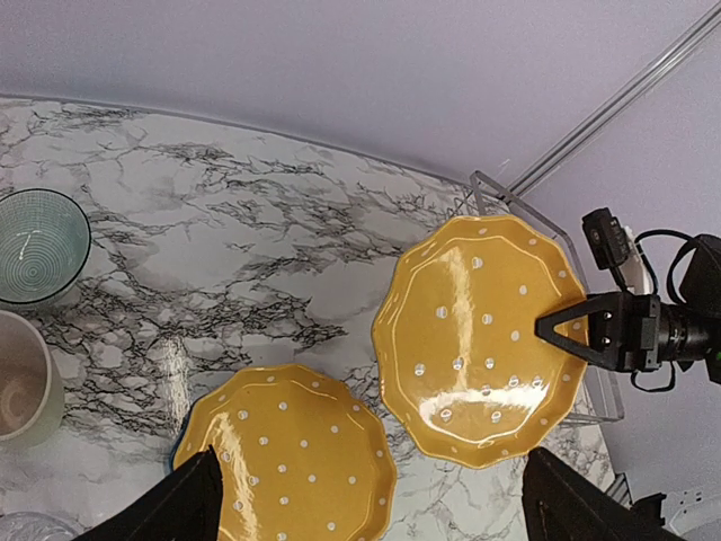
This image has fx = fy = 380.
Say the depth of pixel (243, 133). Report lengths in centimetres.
50.6 centimetres.
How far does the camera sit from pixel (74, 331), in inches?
10.4 inches.
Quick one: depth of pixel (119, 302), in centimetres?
30.2 centimetres.
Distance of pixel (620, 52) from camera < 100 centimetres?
Yes.
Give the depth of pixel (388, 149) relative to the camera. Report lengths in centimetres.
67.8 centimetres.
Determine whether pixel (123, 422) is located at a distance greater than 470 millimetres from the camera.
No.
